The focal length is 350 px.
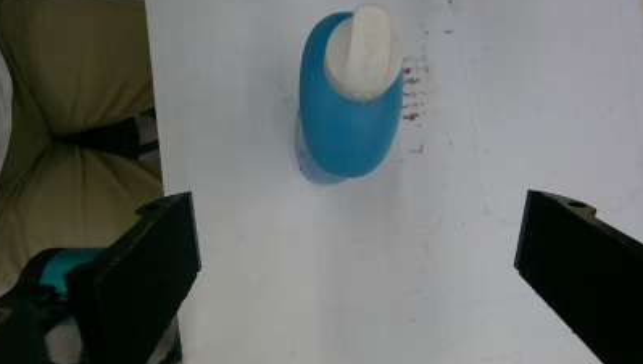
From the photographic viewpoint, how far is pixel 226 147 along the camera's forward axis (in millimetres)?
324

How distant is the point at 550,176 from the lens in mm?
352

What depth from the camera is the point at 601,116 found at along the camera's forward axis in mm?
361

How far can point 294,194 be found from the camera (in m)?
0.33

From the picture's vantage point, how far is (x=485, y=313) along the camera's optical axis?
1.111ft

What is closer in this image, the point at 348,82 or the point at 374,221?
the point at 348,82

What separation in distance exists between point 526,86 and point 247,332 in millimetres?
363

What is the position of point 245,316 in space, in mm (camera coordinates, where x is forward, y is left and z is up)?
(318, 69, -123)

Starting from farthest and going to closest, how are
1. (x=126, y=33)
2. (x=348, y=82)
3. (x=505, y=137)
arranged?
(x=126, y=33) → (x=505, y=137) → (x=348, y=82)

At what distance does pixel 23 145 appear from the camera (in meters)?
0.41

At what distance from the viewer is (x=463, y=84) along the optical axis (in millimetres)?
349

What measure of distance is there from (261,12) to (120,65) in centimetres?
22.8

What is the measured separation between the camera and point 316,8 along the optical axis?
338 millimetres

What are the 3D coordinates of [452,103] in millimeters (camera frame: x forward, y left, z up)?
(346, -129, 77)

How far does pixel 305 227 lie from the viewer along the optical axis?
32.7 centimetres

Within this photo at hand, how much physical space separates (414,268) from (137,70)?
0.41m

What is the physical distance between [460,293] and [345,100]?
0.26m

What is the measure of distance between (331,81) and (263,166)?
186 millimetres

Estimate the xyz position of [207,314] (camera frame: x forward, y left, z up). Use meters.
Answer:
(0.314, 0.103, -0.120)

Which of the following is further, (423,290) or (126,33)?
(126,33)

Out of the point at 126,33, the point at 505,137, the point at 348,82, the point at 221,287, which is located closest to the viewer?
the point at 348,82

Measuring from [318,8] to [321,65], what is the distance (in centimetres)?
21.2

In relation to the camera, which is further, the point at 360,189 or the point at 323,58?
the point at 360,189
